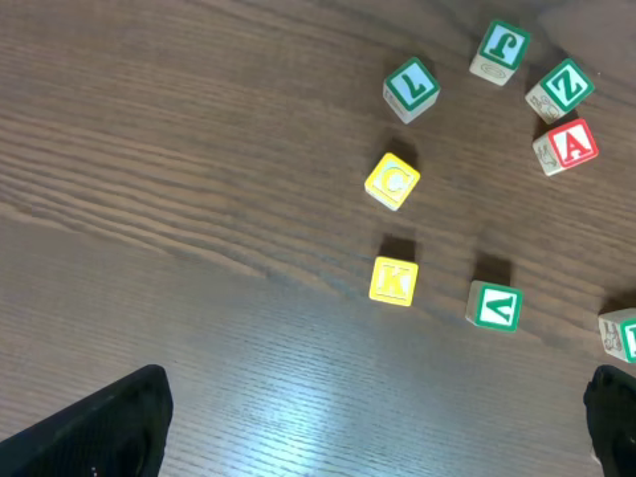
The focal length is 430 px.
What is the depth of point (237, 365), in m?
0.33
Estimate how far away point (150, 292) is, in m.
0.33
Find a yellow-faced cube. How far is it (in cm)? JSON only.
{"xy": [392, 179], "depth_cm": 30.3}
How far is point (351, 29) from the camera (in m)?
0.34
